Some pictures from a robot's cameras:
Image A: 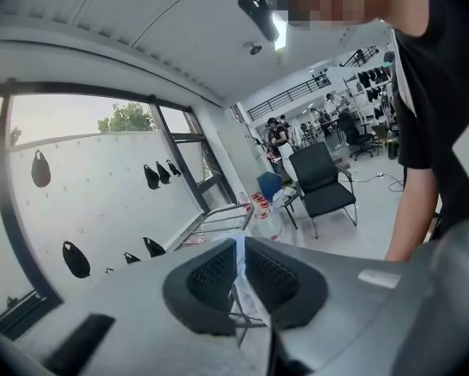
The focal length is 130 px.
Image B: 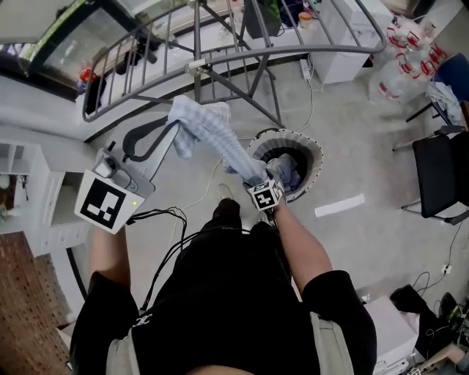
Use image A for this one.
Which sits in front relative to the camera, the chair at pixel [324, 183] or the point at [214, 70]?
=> chair at pixel [324, 183]
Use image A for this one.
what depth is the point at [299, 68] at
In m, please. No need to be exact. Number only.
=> 2.2
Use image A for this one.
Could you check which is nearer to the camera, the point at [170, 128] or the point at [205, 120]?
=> point at [170, 128]
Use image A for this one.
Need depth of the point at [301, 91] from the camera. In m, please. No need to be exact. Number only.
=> 2.6
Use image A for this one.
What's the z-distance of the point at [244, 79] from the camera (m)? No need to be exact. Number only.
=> 2.3
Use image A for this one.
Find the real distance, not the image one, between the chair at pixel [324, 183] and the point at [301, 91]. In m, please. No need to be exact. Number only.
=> 2.8
